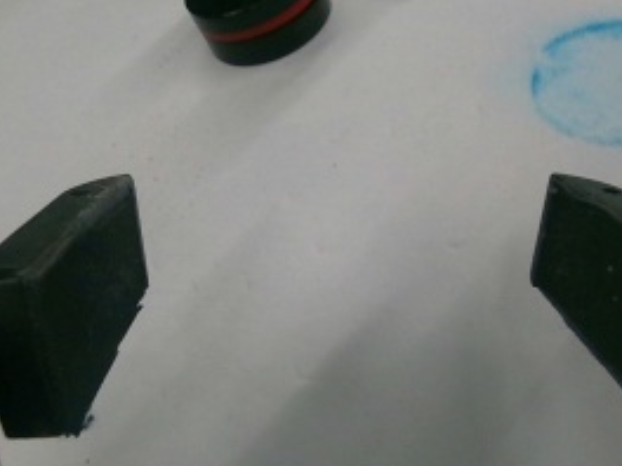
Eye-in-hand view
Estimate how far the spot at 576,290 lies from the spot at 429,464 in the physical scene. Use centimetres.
Approximately 4.7 cm.
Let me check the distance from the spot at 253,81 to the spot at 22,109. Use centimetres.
Approximately 11.5 cm.
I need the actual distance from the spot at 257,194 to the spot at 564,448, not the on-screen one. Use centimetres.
Approximately 10.6 cm.
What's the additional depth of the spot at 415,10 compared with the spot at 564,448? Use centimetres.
Approximately 8.5 cm.
